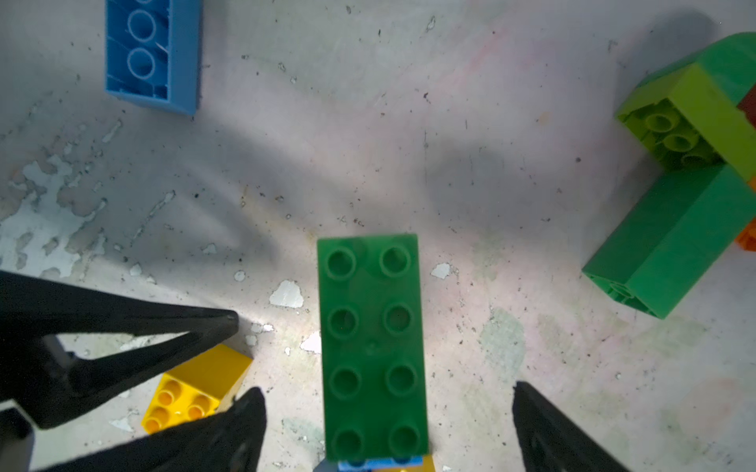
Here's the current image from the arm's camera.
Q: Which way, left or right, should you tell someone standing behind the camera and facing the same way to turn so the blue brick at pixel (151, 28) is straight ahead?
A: left
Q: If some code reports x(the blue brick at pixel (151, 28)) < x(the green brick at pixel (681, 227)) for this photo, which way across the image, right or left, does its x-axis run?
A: right
